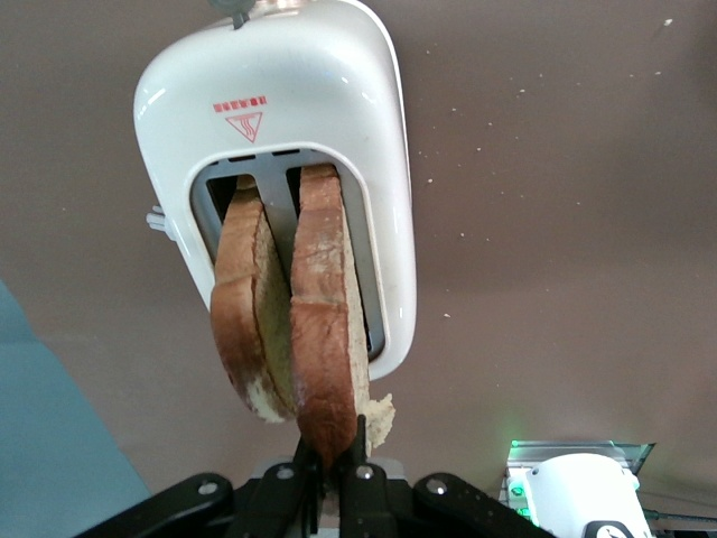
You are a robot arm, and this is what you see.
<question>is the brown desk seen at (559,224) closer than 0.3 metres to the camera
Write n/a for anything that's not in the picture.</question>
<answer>no</answer>
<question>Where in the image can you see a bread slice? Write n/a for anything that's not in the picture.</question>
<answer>(325,325)</answer>
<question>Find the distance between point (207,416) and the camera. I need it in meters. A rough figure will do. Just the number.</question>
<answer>0.59</answer>
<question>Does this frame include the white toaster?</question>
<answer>yes</answer>
